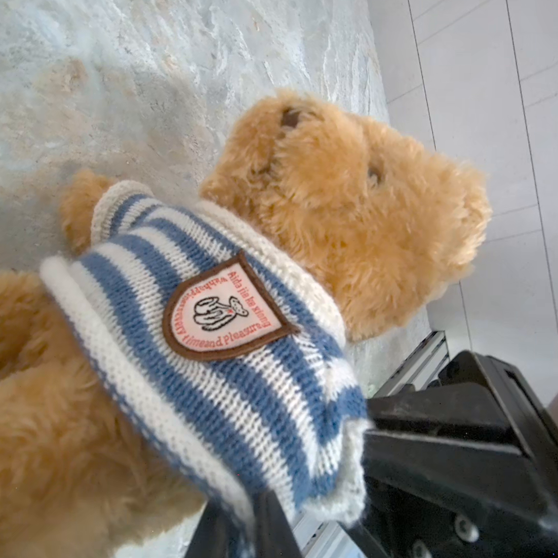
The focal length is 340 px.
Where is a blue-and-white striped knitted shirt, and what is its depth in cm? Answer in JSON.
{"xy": [256, 422], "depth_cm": 8.7}
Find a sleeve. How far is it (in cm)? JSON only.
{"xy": [126, 202], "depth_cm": 15.6}
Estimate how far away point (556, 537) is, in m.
0.090
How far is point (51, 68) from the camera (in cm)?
19.9
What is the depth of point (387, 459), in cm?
10.7
